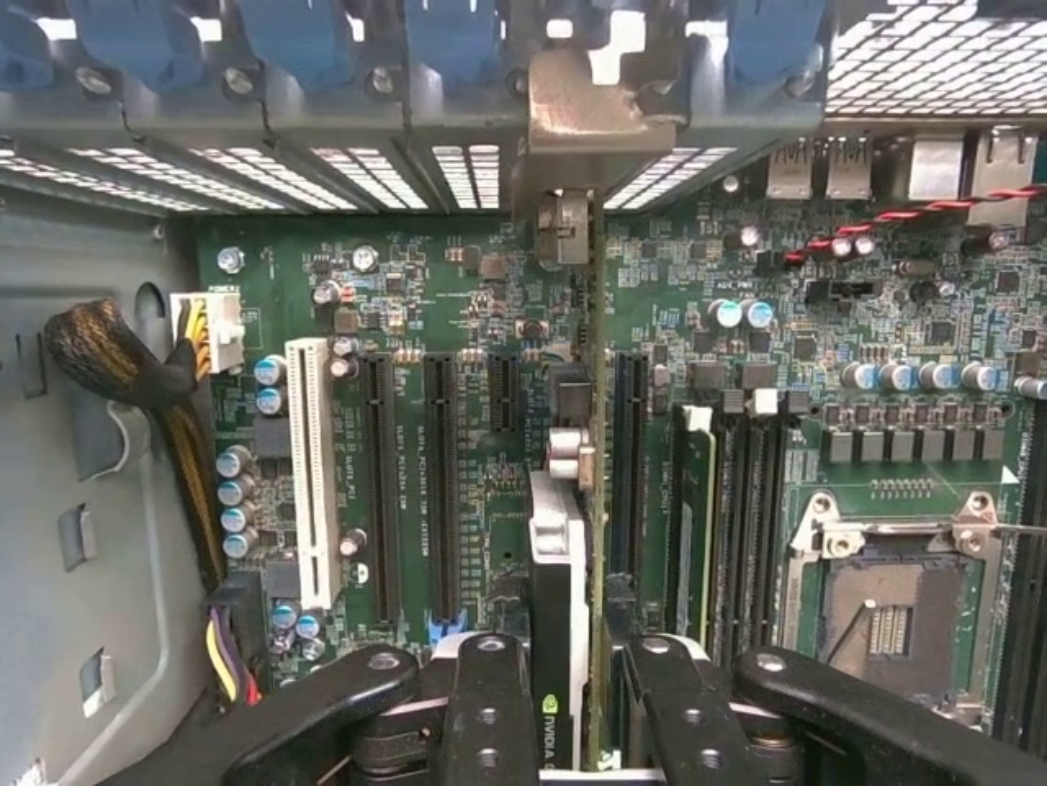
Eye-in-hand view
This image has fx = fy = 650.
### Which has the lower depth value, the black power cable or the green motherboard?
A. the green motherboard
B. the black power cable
B.

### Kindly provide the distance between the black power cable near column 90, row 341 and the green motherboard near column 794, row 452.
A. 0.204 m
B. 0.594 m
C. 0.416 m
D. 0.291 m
A.

